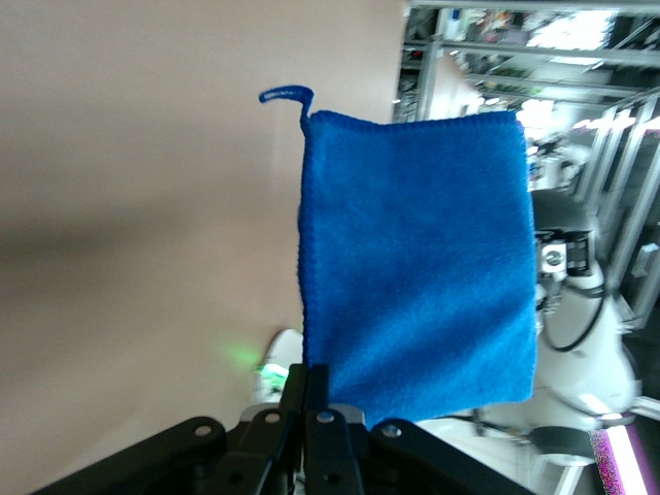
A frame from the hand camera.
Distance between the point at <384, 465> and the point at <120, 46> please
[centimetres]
48.9
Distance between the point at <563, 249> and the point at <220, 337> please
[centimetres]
64.2
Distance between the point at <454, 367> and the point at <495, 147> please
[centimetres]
11.1
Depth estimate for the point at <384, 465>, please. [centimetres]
10.7
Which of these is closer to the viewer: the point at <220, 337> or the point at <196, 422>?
point at <196, 422>
